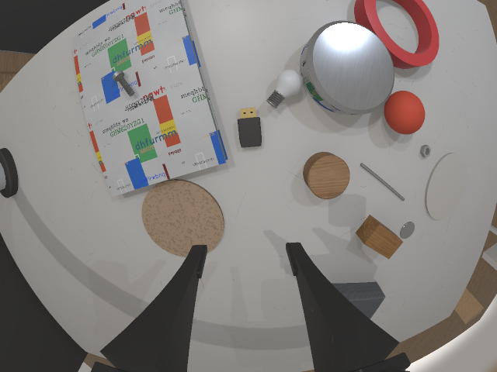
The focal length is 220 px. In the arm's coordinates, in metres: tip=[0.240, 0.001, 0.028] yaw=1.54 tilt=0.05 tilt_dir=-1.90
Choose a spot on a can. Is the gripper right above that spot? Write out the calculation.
Can: pixel (347, 68)
Spot straight below the gripper: (249, 187)
Gap right in the picture ≈ 0.081 m
Gap up in the picture ≈ 0.112 m
Picture right, in the arm's axes = (cos(yaw), sin(yaw)) = (cos(1.54), sin(1.54)) = (0.031, 1.000)
Picture up, in the arm's axes = (-sin(yaw), cos(yaw)) = (-1.000, 0.031)
Move = gap right * picture right + gap up * picture up = 0.081 * (0.031, 1.000) + 0.112 * (-1.000, 0.031) = (-0.109, 0.084) m
New position = tip + move = (0.240, 0.001) + (-0.109, 0.084) = (0.131, 0.085) m
Distance to move = sqrt((-0.109)^2 + 0.084^2) = 0.138 m
Lined up (within 0.02 m)? 0.138 >= 0.02, so no
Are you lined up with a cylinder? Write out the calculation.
Cylinder: pixel (326, 175)
Spot straight below the gripper: (249, 187)
Gap right in the picture ≈ 0.069 m
Gap up in the picture ≈ 0.018 m
Picture right, in the arm's axes = (cos(yaw), sin(yaw)) = (cos(1.54), sin(1.54)) = (0.031, 1.000)
Picture up, in the arm's axes = (-sin(yaw), cos(yaw)) = (-1.000, 0.031)
Move = gap right * picture right + gap up * picture up = 0.069 * (0.031, 1.000) + 0.018 * (-1.000, 0.031) = (-0.016, 0.070) m
New position = tip + move = (0.240, 0.001) + (-0.016, 0.070) = (0.224, 0.071) m
Distance to move = sqrt((-0.016)^2 + 0.070^2) = 0.072 m
Lined up (within 0.02 m)? 0.072 >= 0.02, so no
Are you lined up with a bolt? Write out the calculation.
Bolt: pixel (123, 81)
Spot straight below the gripper: (249, 187)
Gap right in the picture ≈ -0.112 m
Gap up in the picture ≈ 0.112 m
Picture right, in the arm's axes = (cos(yaw), sin(yaw)) = (cos(1.54), sin(1.54)) = (0.031, 1.000)
Picture up, in the arm's axes = (-sin(yaw), cos(yaw)) = (-1.000, 0.031)
Move = gap right * picture right + gap up * picture up = -0.112 * (0.031, 1.000) + 0.112 * (-1.000, 0.031) = (-0.115, -0.109) m
New position = tip + move = (0.240, 0.001) + (-0.115, -0.109) = (0.125, -0.108) m
Distance to move = sqrt((-0.115)^2 + (-0.109)^2) = 0.158 m
Lined up (within 0.02 m)? 0.158 >= 0.02, so no
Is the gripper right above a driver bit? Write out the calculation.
Driver bit: pixel (381, 180)
Spot straight below the gripper: (249, 187)
Gap right in the picture ≈ 0.144 m
Gap up in the picture ≈ 0.006 m
Picture right, in the arm's axes = (cos(yaw), sin(yaw)) = (cos(1.54), sin(1.54)) = (0.031, 1.000)
Picture up, in the arm's axes = (-sin(yaw), cos(yaw)) = (-1.000, 0.031)
Move = gap right * picture right + gap up * picture up = 0.144 * (0.031, 1.000) + 0.006 * (-1.000, 0.031) = (-0.002, 0.144) m
New position = tip + move = (0.240, 0.001) + (-0.002, 0.144) = (0.238, 0.145) m
Distance to move = sqrt((-0.002)^2 + 0.144^2) = 0.144 m
Lined up (within 0.02 m)? 0.144 >= 0.02, so no
